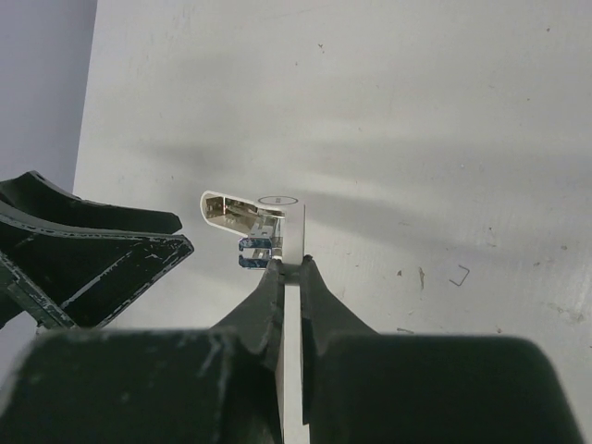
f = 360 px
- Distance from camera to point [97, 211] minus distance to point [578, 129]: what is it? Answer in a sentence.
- Seen from the camera, point [97, 211] lies further off than point [578, 129] by about 8.8 cm.
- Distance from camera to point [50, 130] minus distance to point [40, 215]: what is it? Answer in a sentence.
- Seen from the camera, point [50, 130] lies further off than point [40, 215] by about 37.8 cm.
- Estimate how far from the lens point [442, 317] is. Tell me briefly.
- From the lens, point [442, 317] is about 24.5 cm away.
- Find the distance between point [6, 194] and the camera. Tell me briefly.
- Along the camera's viewing axis, point [6, 194] is 24.2 cm out.
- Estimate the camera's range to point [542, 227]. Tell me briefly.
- The picture puts point [542, 227] at a depth of 21.3 cm.
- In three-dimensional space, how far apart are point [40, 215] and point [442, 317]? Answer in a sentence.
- The actual distance between point [40, 215] and point [442, 317] is close to 30.5 cm.
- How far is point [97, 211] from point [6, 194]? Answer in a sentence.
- A string stretched from point [97, 211] to point [6, 194] would measure 6.2 cm.
